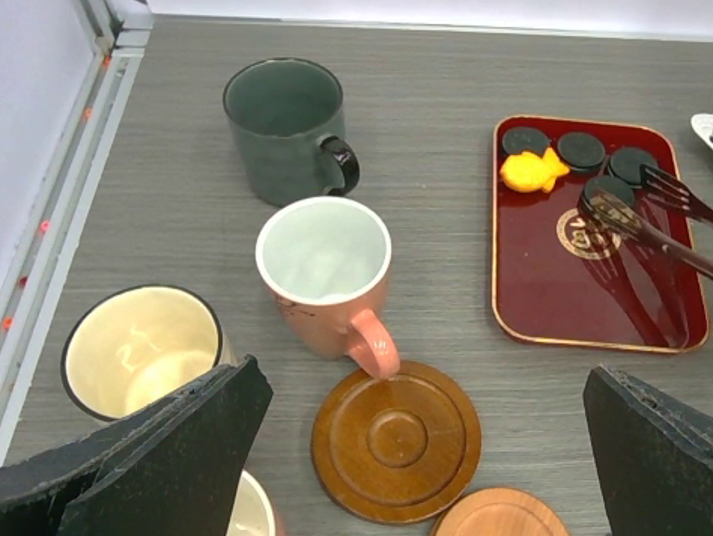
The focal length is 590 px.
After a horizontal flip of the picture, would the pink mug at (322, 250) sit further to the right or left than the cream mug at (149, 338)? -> Left.
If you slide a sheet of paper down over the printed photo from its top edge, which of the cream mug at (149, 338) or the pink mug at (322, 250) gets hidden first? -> The pink mug.
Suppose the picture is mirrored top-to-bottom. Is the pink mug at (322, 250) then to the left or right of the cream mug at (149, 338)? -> Right.
